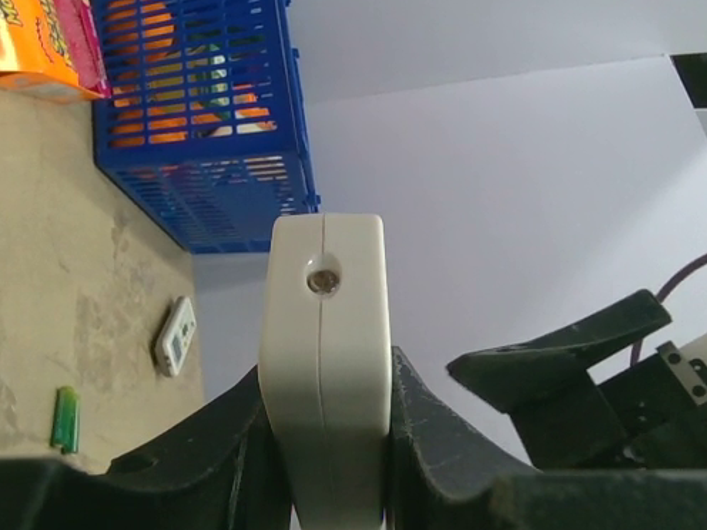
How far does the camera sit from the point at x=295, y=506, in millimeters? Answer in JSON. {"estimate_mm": 113}
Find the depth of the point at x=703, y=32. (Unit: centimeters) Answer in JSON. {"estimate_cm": 94.6}
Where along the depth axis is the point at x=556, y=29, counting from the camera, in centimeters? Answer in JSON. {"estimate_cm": 88.7}
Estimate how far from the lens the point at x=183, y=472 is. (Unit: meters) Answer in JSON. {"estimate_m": 0.067}
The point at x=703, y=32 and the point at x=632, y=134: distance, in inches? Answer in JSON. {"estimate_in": 8.6}
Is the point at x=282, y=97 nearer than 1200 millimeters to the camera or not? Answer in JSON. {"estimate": true}
